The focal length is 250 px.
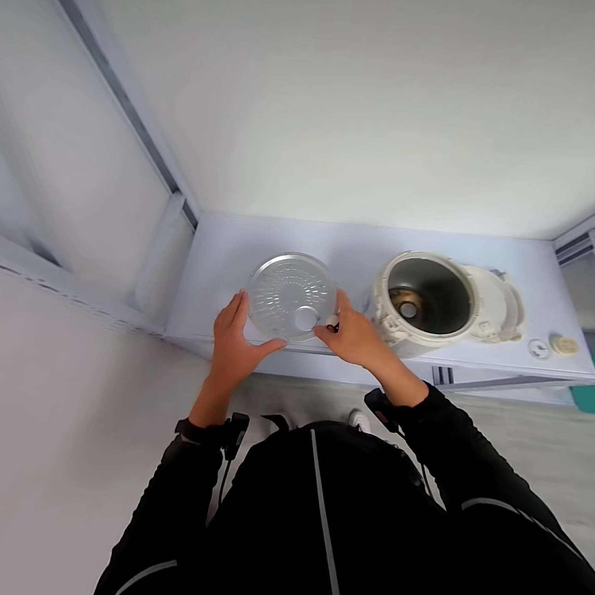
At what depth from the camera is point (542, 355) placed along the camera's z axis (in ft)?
2.077

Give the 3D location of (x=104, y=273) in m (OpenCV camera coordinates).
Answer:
(-0.381, -0.047, 0.493)

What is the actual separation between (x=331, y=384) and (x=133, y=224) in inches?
53.65

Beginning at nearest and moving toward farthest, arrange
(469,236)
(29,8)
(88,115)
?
(29,8) < (88,115) < (469,236)

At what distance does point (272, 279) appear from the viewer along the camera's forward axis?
51.3 centimetres

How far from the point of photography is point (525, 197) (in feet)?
2.620

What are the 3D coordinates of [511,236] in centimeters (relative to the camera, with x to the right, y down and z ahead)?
(73.4, -21.0, 85.7)

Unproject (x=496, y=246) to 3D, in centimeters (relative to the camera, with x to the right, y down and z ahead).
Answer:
(71.0, -18.3, 89.3)

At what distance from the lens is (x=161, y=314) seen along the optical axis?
2.164 ft

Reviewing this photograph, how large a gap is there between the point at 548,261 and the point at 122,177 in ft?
3.926

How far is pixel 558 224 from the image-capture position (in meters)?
0.762

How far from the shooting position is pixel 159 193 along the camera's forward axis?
2.089 ft

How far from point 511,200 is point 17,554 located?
136.5 centimetres

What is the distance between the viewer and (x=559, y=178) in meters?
0.719

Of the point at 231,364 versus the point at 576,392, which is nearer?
the point at 231,364

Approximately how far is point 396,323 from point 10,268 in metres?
0.591

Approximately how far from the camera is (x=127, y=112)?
517mm

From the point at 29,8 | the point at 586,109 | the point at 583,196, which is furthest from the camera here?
the point at 583,196

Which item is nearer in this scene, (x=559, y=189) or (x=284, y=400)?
(x=559, y=189)

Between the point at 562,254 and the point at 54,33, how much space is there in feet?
4.208

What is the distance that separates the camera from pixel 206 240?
29.30 inches

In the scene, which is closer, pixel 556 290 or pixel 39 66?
pixel 39 66

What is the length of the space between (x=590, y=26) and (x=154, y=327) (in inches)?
48.80
